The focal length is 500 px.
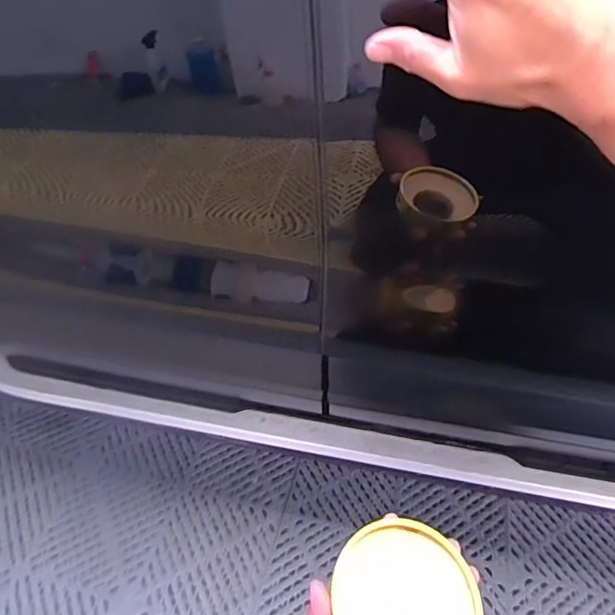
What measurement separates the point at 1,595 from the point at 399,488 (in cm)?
67.7

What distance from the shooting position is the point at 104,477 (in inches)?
39.06

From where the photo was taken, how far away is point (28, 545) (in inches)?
35.44

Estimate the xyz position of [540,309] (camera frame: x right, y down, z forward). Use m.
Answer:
(0.417, 0.002, 0.887)

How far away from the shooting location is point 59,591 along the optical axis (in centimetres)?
84.3

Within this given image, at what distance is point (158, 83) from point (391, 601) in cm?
203.9

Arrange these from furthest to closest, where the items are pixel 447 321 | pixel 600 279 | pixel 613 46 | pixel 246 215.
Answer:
pixel 246 215, pixel 600 279, pixel 447 321, pixel 613 46

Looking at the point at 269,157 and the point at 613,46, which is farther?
the point at 269,157

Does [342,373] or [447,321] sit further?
[447,321]

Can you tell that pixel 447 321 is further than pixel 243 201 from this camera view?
No

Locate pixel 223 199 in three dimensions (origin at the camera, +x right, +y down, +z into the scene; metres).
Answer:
(-0.269, -0.348, 1.608)

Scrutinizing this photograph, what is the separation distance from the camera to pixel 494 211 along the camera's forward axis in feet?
2.924

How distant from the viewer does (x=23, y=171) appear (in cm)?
180.0

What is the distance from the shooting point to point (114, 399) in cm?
82.0

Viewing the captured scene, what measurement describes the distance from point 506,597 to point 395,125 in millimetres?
803

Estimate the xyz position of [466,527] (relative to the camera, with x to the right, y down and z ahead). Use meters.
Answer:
(0.280, 0.383, 0.893)

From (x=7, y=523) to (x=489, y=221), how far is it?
39.76 inches

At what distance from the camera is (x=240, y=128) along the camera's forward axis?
7.133 feet

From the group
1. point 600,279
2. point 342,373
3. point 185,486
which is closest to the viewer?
point 342,373

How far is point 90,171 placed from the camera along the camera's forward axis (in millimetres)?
1699

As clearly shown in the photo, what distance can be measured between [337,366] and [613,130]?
0.445 meters

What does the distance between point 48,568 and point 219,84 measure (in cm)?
178.7

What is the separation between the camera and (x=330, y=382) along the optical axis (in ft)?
2.168
